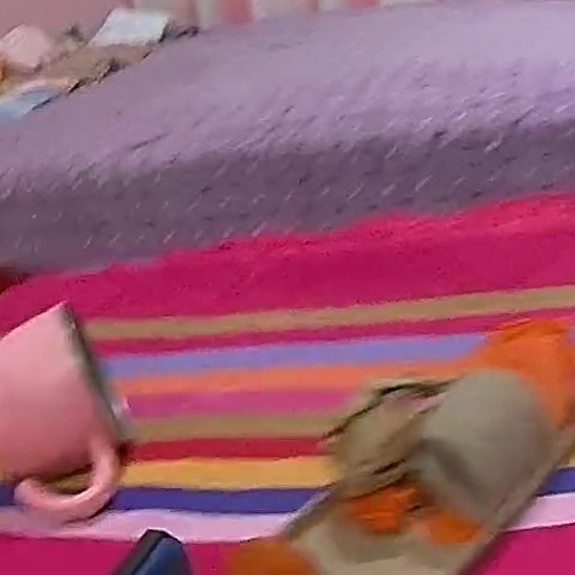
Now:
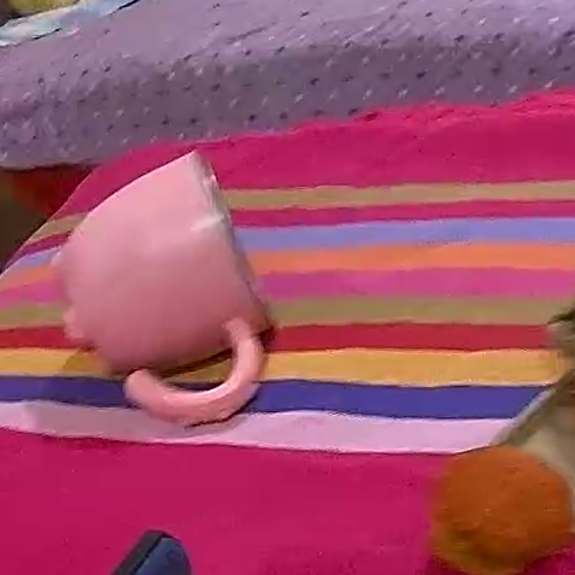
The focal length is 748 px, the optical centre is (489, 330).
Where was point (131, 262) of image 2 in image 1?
[14, 395]
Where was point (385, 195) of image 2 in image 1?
[225, 324]
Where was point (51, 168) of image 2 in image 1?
out of view
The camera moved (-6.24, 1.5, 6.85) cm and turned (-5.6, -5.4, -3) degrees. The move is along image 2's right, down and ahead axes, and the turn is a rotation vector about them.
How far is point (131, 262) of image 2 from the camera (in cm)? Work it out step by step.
Match in image 1: (14, 395)
Lens distortion: too large to triangulate
Depth by eye: about 24.3 cm
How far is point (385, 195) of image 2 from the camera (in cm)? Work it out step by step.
Match in image 1: (225, 324)
Lens distortion: too large to triangulate
Depth by eye: about 36.6 cm
